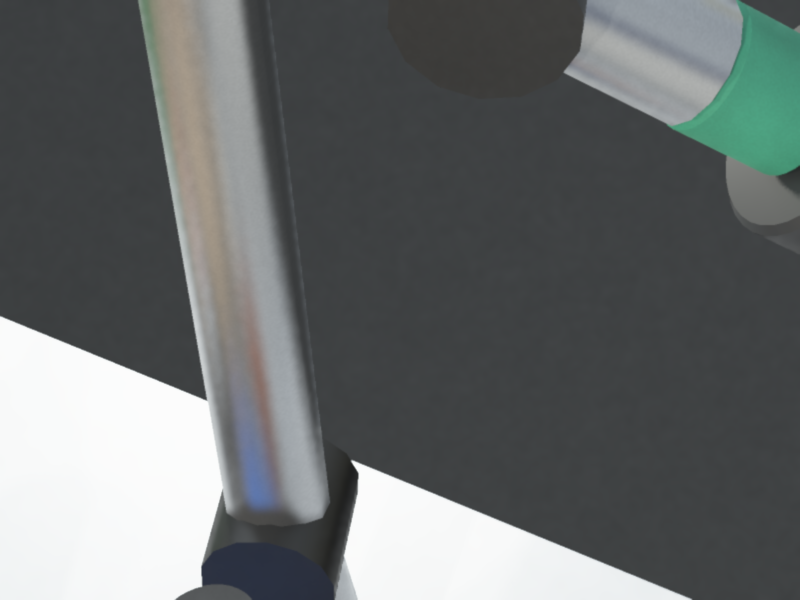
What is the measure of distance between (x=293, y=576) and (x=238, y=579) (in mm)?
22

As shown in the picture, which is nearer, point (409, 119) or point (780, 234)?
point (780, 234)

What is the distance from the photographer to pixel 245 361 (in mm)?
769

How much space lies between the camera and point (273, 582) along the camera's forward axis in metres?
0.842

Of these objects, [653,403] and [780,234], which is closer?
[780,234]

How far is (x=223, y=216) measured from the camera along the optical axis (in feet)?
2.366

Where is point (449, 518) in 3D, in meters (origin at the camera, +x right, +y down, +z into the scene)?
(0.023, 0.102, 1.031)

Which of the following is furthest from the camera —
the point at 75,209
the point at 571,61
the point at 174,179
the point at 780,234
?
the point at 75,209

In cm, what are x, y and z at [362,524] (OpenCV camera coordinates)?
(-1.8, 10.6, 103.8)

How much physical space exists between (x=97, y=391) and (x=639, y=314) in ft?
3.540

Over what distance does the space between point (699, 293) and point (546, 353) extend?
163mm

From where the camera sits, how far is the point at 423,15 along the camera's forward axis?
1.918 ft

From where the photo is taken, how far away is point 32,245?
2.390 meters

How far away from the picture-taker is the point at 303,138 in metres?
2.439

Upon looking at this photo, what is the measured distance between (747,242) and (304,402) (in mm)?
1446

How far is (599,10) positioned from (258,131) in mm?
148

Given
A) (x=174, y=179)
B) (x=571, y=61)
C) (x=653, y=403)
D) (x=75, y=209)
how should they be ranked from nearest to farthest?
(x=571, y=61) < (x=174, y=179) < (x=653, y=403) < (x=75, y=209)

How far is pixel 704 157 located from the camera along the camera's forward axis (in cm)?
229.3

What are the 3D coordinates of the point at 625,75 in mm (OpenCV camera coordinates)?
(62, -62, 610)

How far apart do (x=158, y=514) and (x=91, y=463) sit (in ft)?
0.180

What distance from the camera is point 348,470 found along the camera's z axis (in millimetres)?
869

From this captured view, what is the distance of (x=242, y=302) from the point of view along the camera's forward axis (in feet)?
2.456

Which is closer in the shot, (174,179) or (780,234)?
(780,234)
